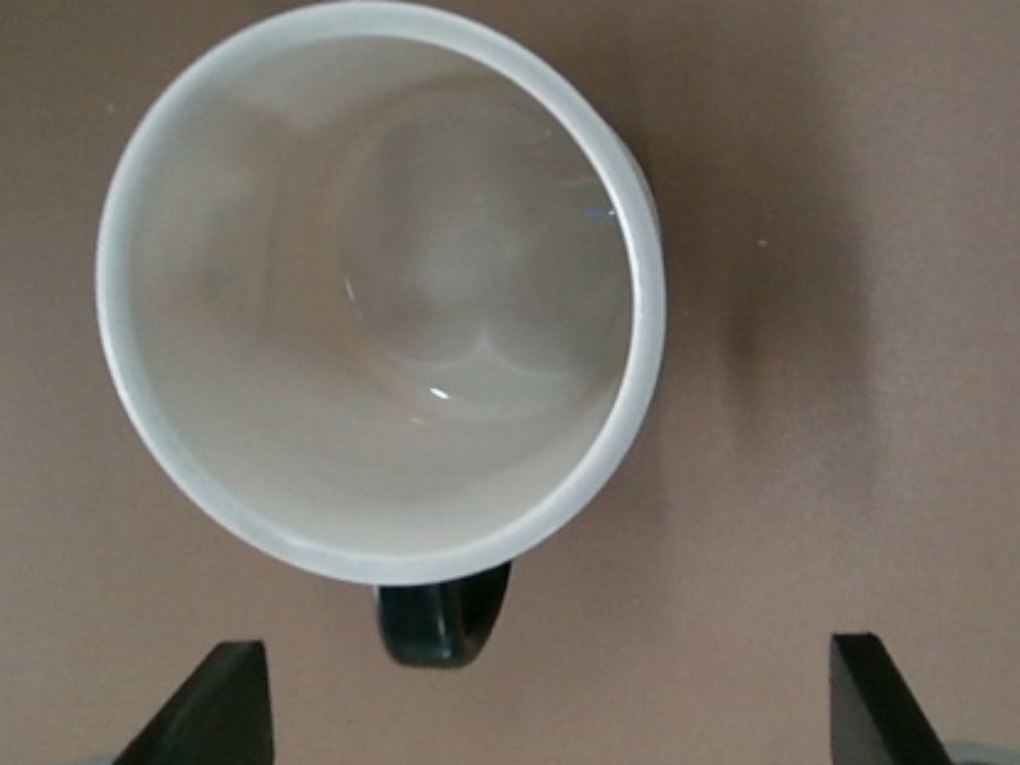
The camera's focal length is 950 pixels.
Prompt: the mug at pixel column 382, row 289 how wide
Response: About 9.9 cm

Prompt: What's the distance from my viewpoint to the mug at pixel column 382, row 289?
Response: About 24.2 cm

